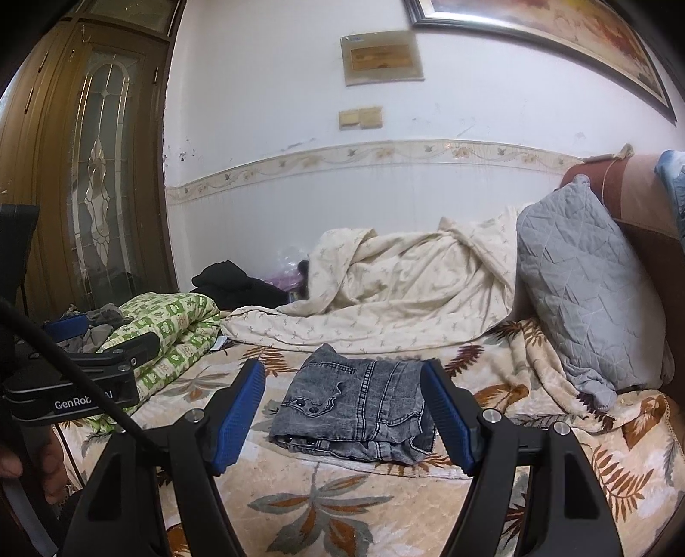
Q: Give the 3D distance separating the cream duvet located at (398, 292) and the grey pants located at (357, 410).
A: The distance from the cream duvet located at (398, 292) to the grey pants located at (357, 410) is 0.429m.
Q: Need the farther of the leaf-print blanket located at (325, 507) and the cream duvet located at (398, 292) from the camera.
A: Between the leaf-print blanket located at (325, 507) and the cream duvet located at (398, 292), the greater distance from the camera belongs to the cream duvet.
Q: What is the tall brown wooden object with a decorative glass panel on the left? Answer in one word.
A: Door
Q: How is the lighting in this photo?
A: Fairly even indoor light
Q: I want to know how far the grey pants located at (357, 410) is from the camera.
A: The grey pants located at (357, 410) are at a depth of 0.355m.
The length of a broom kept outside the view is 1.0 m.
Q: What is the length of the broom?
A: 1.0 m
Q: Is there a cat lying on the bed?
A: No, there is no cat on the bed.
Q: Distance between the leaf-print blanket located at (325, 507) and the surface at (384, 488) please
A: The segment joining the leaf-print blanket located at (325, 507) and the surface at (384, 488) has a length of 0.079m.
